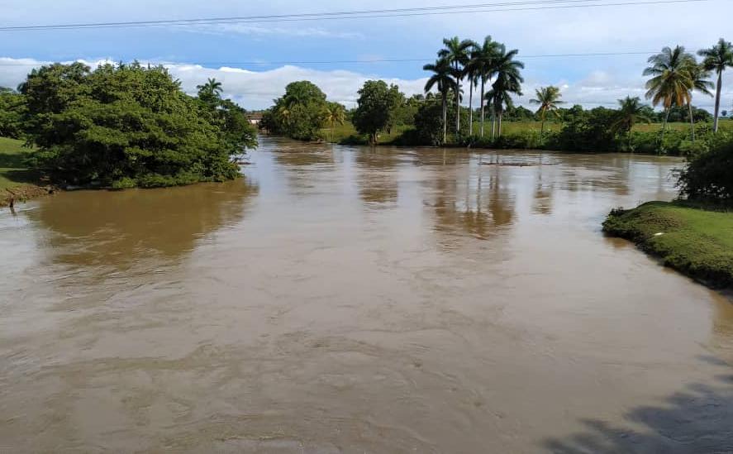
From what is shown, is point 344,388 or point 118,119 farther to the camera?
point 118,119

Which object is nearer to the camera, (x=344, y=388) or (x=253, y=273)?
(x=344, y=388)

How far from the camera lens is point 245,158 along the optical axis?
46844mm

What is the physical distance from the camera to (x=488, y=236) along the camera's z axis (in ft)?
50.4

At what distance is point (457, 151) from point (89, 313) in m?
50.3

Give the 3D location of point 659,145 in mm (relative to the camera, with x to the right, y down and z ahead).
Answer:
(27066, -7548, 51438)

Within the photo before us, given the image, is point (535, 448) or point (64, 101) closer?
point (535, 448)

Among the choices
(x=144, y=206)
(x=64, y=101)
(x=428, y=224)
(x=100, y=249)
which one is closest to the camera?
(x=100, y=249)

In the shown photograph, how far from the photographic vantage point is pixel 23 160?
26984 millimetres

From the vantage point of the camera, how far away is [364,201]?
73.0ft

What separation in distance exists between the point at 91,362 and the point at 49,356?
69 centimetres

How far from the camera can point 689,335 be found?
8.29m

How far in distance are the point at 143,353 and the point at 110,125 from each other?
19.1 m

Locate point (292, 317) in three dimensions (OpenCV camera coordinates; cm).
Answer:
(-122, 147, 912)

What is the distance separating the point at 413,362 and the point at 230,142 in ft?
86.0

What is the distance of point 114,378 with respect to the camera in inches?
274

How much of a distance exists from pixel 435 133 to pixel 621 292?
58.9 m

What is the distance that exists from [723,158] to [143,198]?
20.5m

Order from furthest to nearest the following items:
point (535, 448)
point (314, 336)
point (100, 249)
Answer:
point (100, 249) → point (314, 336) → point (535, 448)

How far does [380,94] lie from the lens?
224ft

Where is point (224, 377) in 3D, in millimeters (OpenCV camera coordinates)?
(-1780, 1883, 6980)

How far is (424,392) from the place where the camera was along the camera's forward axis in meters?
6.58

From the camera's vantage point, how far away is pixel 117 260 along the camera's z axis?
12.9m
